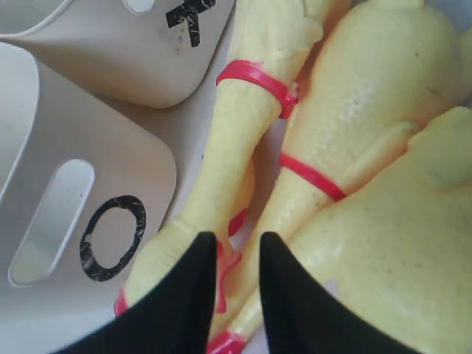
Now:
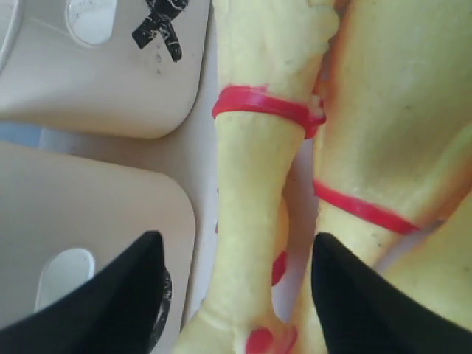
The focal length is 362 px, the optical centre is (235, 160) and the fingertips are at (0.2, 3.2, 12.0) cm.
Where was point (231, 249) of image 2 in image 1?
[207, 178]
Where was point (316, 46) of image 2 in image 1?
[302, 44]
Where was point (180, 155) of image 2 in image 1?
[176, 126]
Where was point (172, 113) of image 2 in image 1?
[178, 88]
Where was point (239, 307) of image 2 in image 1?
[203, 220]
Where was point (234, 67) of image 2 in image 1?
[241, 46]
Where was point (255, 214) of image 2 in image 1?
[231, 158]
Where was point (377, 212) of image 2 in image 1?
[320, 177]
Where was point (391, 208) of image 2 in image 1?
[330, 176]
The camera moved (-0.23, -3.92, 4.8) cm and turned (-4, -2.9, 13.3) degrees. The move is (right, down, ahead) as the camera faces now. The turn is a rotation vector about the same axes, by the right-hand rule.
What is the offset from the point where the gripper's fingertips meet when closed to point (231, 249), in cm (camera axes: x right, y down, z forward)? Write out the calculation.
Same point in image 1: (207, 178)
Lens distortion: small
Without the rotation = (207, 178) rotated by (4, 2.9, -13.3) degrees = (227, 157)
Parallax in y = 157 - 249 = -92 px
Pixels from centre = 157 - 160 = -3 px
Depth = (focal length * move down - pixels from centre * move ahead) / parallax = (362 * (-3.92) - (-3) * 4.8) / (-92) = (-1419.04 - (-14.4)) / (-92) = -1404.64 / (-92) = 15.3 cm
Right of the camera = (x - centre x) * depth / focal length = (231 - 235) * 15.3 / 362 = -0.2 cm
Down from the camera = (y - centre y) * depth / focal length = (249 - 160) * 15.3 / 362 = 3.8 cm
Offset = (right, down, depth) - fingertips = (-0.2, 3.8, 15.3) - (0.2, 3.2, 12.0) = (-0.4, 0.6, 3.3) cm
Between the fingers? no
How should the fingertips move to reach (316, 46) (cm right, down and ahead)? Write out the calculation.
Same point in image 1: (302, 44)
Lens distortion: small
Without the rotation = (302, 44) rotated by (4, 2.9, -13.3) degrees = (290, -1)
Parallax in y = -1 - 46 = -47 px
Pixels from centre = -1 - 160 = -161 px
Depth = (focal length * move down - pixels from centre * move ahead) / parallax = (362 * (-3.92) - (-161) * 4.8) / (-47) = (-1419.04 - (-772.8)) / (-47) = -646.24 / (-47) = 13.7 cm
Right of the camera = (x - centre x) * depth / focal length = (316 - 235) * 13.7 / 362 = 3.1 cm
Down from the camera = (y - centre y) * depth / focal length = (46 - 160) * 13.7 / 362 = -4.3 cm
Offset = (right, down, depth) - fingertips = (3.1, -4.3, 13.7) - (0.2, 3.2, 12.0) = (2.9, -7.5, 1.7) cm
Between the fingers? no
